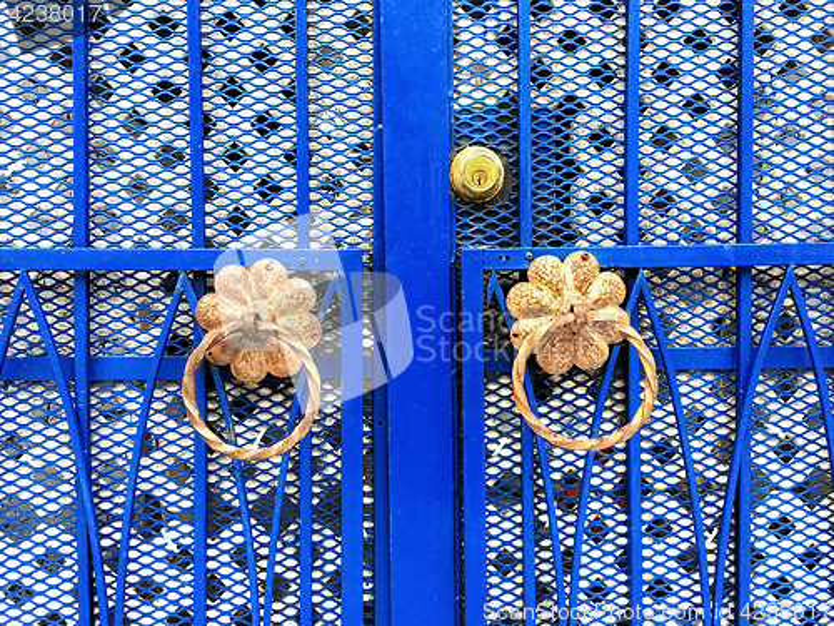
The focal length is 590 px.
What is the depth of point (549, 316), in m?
0.462
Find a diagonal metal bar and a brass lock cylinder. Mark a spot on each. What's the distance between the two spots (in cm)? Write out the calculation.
Diagonal metal bar: pixel (743, 448), depth ~ 50.8 cm
Brass lock cylinder: pixel (476, 174), depth ~ 47.5 cm
Gap in the image plane ~ 32.5 cm
Depth gap = 50.8 - 47.5 = 3.3 cm
Total distance = sqrt(gap in the image plane**2 + depth gap**2) = sqrt(32.5**2 + 3.3**2) = 32.7 cm
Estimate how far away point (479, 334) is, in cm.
48.4
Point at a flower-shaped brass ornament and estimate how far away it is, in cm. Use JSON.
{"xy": [572, 334], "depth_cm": 46.3}
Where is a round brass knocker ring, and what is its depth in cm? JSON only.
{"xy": [584, 443], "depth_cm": 44.0}
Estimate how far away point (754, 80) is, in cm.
51.5
